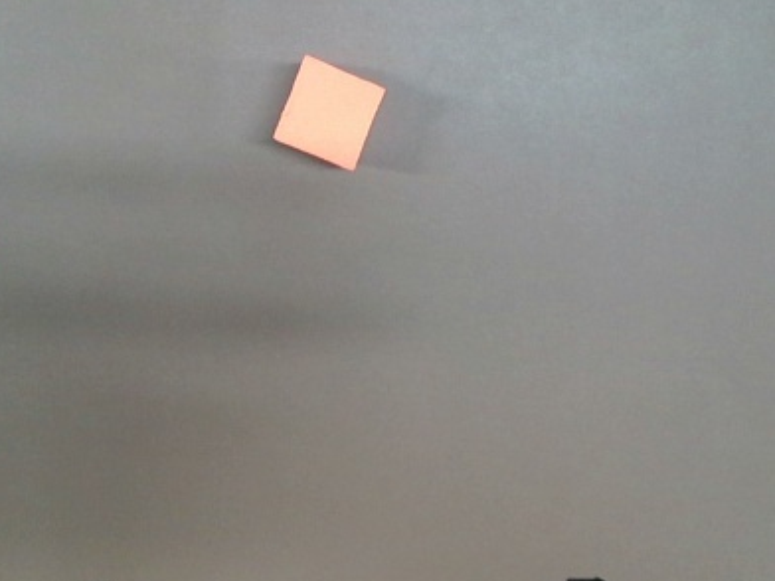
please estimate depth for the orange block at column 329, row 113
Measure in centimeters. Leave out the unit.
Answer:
52.2
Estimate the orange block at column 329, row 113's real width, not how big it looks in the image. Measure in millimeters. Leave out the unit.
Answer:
58
